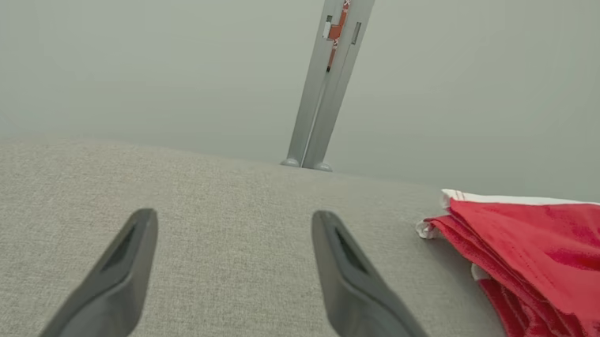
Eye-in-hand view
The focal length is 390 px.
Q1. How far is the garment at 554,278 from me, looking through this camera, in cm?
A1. 27.3

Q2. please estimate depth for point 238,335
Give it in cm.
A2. 21.9

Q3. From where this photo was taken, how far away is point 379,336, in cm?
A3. 7.4

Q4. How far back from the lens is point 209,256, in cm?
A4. 27.1

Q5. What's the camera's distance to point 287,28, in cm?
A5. 67.4

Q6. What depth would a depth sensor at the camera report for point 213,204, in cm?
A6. 33.4

